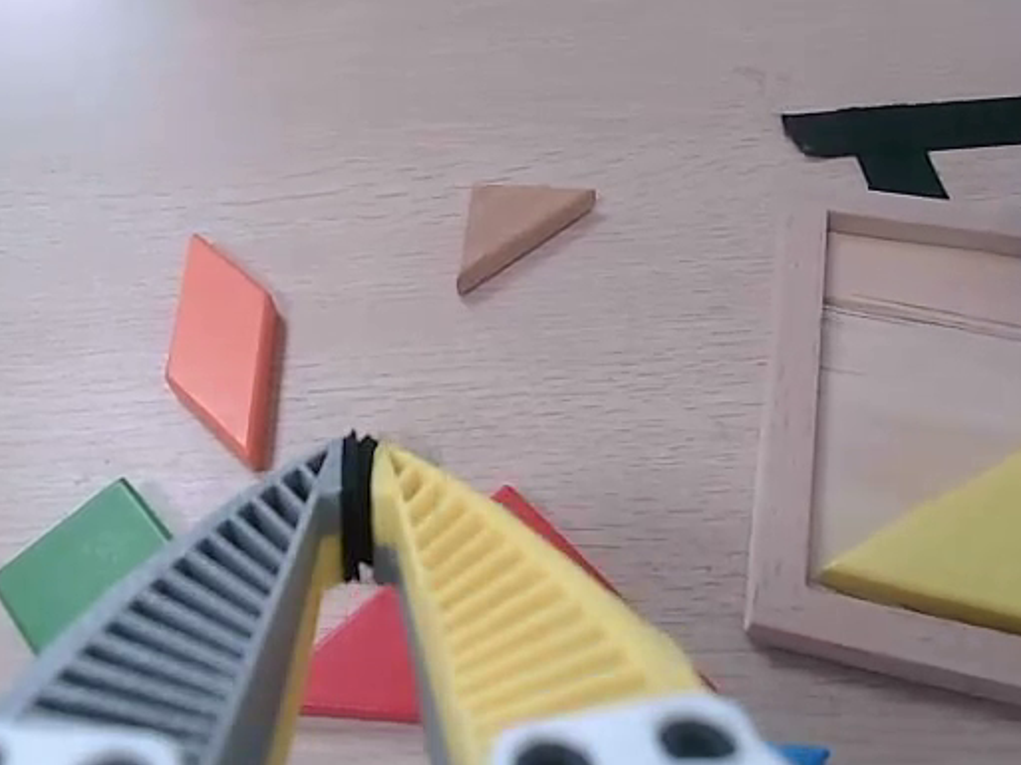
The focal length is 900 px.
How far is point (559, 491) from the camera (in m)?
0.21
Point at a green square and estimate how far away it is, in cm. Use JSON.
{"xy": [80, 563], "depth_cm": 20.1}
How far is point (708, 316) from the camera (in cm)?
22.7
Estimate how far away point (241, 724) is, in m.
0.08
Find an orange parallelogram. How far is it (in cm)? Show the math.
Pixel: (225, 348)
Edges: (169, 347), (282, 359)
Size in pixels = sqrt((282 - 169)**2 + (359 - 347)**2) = 114 px
Actual size ~ 2.9 cm
Distance = focal length * actual size / size in pixels = 900 * 2.9 / 114 = 22.9 cm
